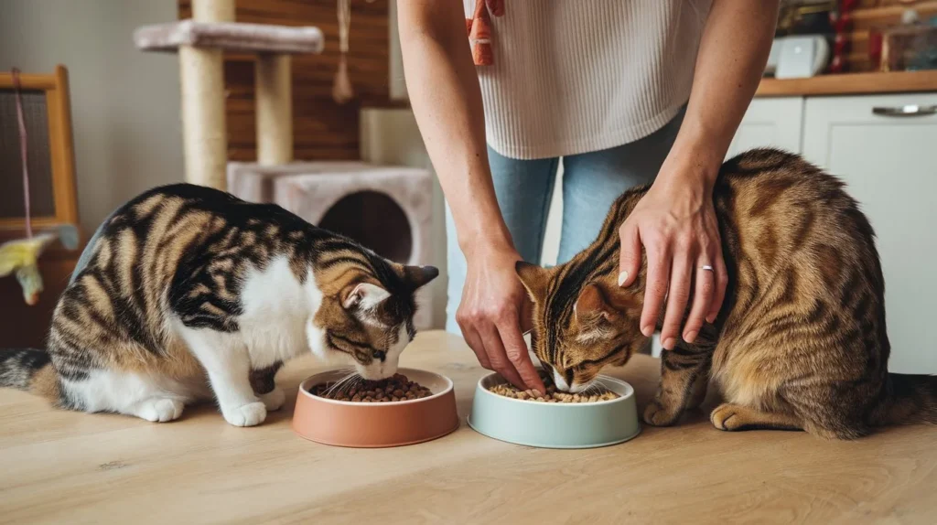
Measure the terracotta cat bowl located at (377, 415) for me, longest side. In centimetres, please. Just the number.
14.5
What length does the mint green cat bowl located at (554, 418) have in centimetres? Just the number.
15.0
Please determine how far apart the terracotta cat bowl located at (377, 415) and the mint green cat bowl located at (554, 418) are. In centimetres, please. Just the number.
15.7
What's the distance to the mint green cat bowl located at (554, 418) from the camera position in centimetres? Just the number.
108.6
